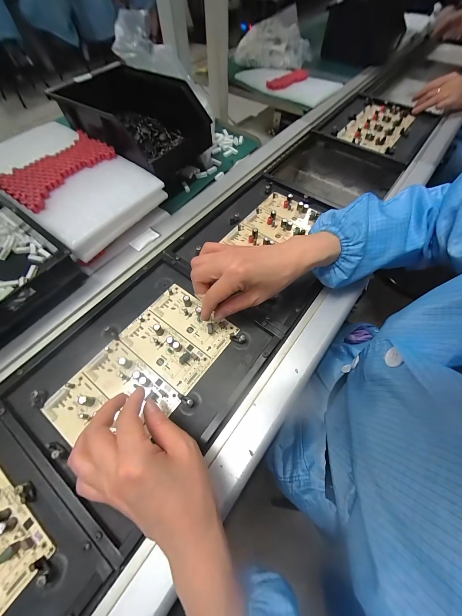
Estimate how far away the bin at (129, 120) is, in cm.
44.9
